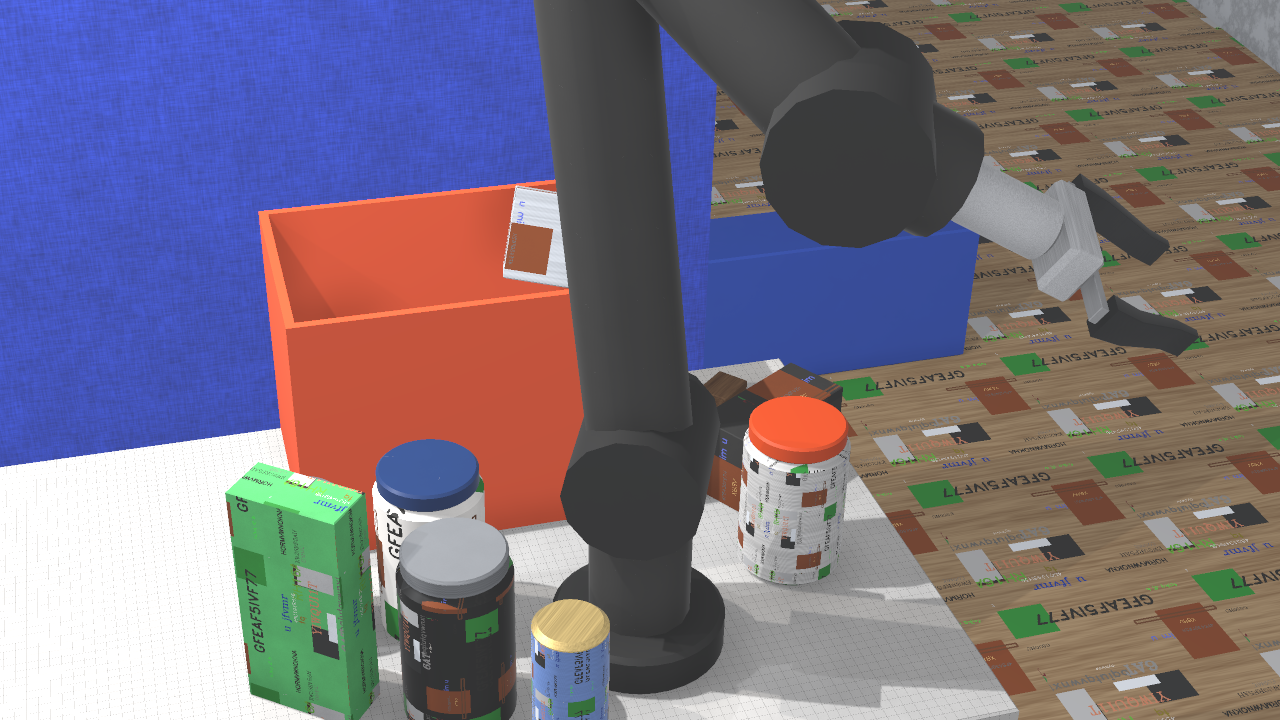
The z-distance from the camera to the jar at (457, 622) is 4.0 feet.
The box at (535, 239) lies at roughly 4.6 feet from the camera.
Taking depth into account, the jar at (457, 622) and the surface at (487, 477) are 0.9 feet apart.
